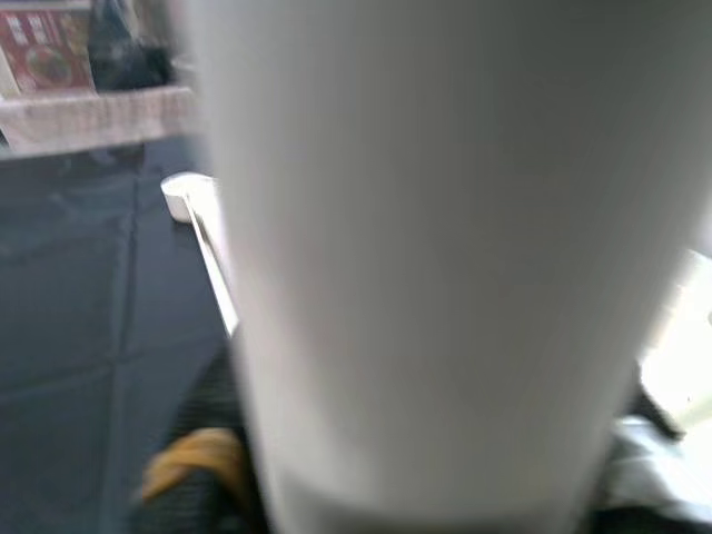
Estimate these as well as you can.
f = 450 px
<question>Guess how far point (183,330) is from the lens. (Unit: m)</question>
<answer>0.360 meters.</answer>
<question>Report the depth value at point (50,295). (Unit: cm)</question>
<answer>40.0 centimeters.</answer>
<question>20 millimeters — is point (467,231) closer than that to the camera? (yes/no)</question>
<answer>No.</answer>
